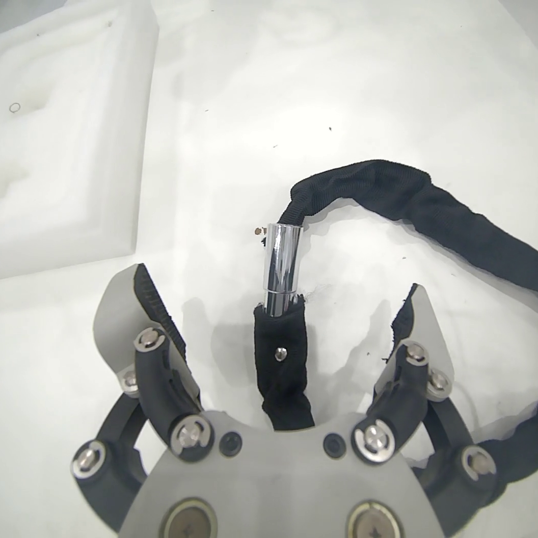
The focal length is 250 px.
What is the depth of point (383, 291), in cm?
15.2
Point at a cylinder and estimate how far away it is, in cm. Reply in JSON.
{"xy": [281, 268], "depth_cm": 12.1}
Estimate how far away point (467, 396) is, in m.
0.13
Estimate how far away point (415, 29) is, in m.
0.23
